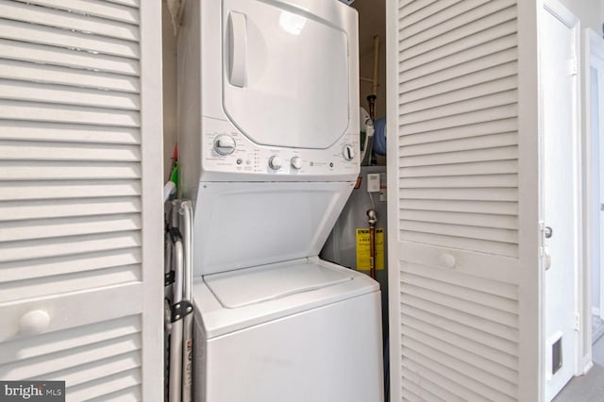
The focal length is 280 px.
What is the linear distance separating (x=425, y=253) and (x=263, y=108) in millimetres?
917

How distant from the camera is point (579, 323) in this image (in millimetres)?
2275

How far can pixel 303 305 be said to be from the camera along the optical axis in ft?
3.81

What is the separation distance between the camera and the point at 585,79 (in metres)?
2.30

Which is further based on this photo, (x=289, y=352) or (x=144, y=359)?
(x=289, y=352)

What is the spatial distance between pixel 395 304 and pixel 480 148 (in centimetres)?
76

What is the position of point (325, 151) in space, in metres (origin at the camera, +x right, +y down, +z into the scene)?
(0.11, -0.24, 1.40)

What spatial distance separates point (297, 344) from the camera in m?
1.14

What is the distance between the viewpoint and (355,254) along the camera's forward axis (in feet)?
5.91

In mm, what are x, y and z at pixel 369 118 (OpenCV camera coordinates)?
(460, -563, 1938)

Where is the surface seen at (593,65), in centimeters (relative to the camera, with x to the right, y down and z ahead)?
(278, -129, 271)

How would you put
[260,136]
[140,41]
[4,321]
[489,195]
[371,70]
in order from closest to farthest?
1. [4,321]
2. [140,41]
3. [489,195]
4. [260,136]
5. [371,70]

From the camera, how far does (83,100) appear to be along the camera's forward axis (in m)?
0.70

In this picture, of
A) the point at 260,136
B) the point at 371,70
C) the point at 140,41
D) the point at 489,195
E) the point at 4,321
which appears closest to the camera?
the point at 4,321

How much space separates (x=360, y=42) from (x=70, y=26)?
231cm

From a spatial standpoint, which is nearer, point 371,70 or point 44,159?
point 44,159

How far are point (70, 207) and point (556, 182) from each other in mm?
2780

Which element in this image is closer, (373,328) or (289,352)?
(289,352)

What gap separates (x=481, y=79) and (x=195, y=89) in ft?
3.52

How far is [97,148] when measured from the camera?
0.73m

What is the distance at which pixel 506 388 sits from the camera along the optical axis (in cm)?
98

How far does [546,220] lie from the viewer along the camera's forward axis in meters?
1.98

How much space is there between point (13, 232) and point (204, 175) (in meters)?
0.55
